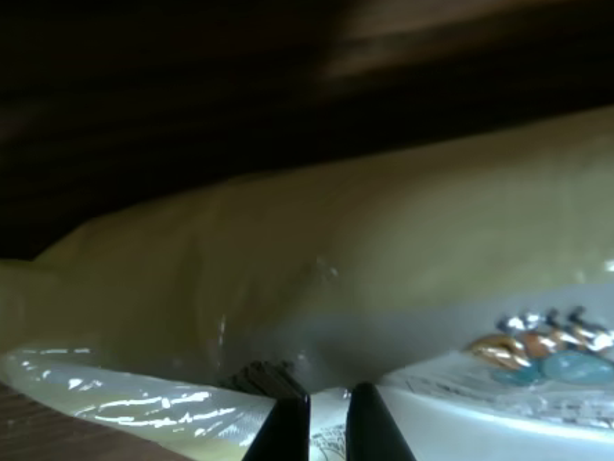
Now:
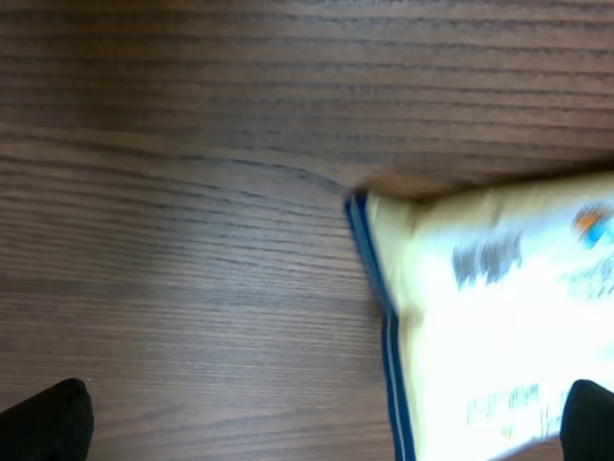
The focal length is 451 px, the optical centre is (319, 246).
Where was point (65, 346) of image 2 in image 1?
out of view
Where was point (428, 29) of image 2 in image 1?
out of view
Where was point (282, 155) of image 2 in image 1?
out of view
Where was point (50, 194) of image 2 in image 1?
out of view
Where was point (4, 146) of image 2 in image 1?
out of view
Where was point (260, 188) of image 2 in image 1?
out of view
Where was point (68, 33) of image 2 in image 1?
out of view
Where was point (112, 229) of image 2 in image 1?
out of view
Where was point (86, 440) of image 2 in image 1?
on the gripper
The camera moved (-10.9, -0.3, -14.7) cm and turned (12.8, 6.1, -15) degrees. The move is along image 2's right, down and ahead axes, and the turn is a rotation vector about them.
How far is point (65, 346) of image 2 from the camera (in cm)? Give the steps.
Same point in image 1: out of view, so can't triangulate
Estimated depth ≈ 22.6 cm
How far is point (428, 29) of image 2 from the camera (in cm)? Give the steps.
Same point in image 1: out of view, so can't triangulate
Estimated depth ≈ 15.6 cm
